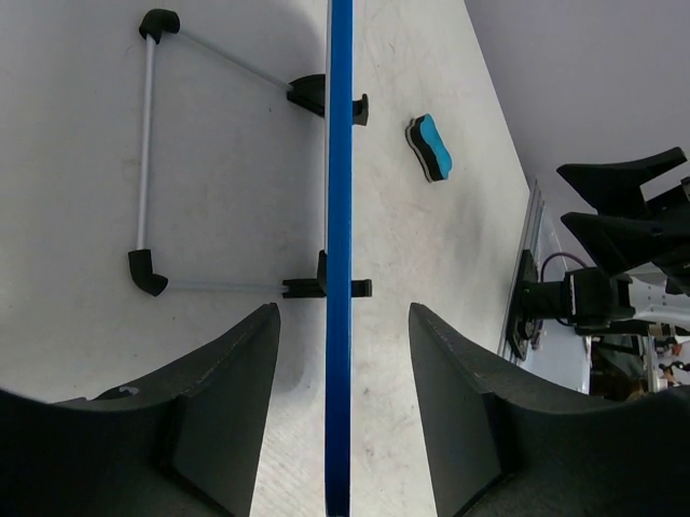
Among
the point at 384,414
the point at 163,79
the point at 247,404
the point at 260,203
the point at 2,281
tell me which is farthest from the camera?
the point at 384,414

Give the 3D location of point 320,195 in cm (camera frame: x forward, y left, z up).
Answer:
(33.5, 2.1, 5.5)

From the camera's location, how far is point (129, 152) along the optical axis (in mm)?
222

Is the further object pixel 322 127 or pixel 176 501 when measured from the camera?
pixel 322 127

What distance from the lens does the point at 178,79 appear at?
0.247m

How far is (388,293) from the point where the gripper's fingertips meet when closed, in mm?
252

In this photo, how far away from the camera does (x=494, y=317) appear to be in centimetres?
61.2

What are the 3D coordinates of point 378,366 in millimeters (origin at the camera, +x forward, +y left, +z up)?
(376, -28, -90)

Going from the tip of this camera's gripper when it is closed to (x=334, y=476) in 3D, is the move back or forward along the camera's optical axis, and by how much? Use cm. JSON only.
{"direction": "back", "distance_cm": 5.3}

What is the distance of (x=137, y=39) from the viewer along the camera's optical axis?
230 millimetres

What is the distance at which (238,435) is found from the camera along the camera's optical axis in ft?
0.308

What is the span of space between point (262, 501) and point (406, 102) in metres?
0.398

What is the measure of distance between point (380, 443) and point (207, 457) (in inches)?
12.66

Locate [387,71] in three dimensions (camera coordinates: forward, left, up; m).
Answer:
(0.434, -0.041, 0.200)

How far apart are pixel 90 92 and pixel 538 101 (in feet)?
2.507

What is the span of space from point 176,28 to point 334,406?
9.66 inches

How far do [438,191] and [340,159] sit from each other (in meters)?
0.413

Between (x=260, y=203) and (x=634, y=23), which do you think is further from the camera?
(x=634, y=23)

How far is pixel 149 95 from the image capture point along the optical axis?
9.11 inches

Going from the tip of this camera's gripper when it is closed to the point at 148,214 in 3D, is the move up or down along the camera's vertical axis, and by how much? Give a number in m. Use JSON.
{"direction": "up", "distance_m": 0.044}

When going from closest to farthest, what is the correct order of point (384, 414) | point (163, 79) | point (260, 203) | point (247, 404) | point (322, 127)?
point (247, 404) → point (163, 79) → point (260, 203) → point (322, 127) → point (384, 414)

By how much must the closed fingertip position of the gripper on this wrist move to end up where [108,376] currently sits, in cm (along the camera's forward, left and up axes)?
(5.4, 11.4, -3.7)

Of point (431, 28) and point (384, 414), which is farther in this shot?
point (431, 28)

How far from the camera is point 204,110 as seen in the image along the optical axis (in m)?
0.259

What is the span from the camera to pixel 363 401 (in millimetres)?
355

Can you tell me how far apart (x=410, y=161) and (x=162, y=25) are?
27.9cm

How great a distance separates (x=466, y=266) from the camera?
0.546 metres
